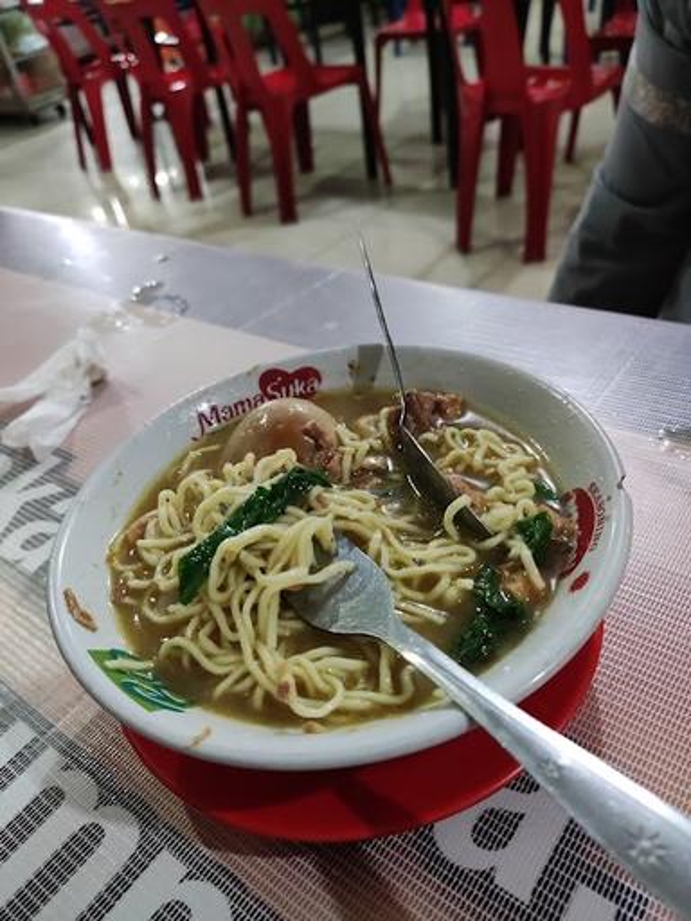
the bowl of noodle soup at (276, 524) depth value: 40 cm
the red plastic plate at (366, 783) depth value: 34 cm
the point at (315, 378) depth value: 48 cm
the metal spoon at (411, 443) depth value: 42 cm
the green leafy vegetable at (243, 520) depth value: 39 cm
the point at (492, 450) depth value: 43 cm
